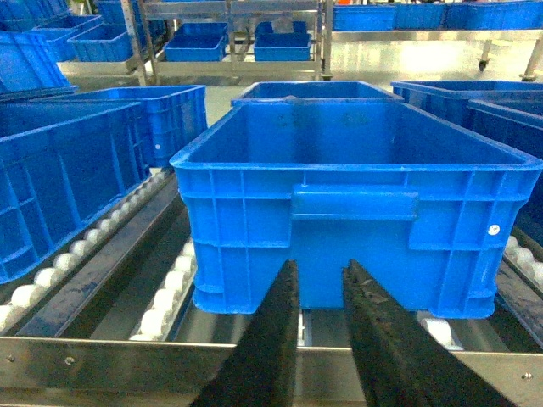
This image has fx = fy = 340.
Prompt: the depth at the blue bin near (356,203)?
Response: 27.3 cm or so.

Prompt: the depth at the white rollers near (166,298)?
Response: 38.4 cm or so.

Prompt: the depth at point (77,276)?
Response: 40.9 cm or so.

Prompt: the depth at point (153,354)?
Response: 29.7 cm or so.

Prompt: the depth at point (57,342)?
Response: 29.9 cm or so.

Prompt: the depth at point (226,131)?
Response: 48.2 cm or so.

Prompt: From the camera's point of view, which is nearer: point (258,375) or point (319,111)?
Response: Point (258,375) sits closer.

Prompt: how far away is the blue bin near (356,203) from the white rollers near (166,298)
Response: I get 24.5 cm.

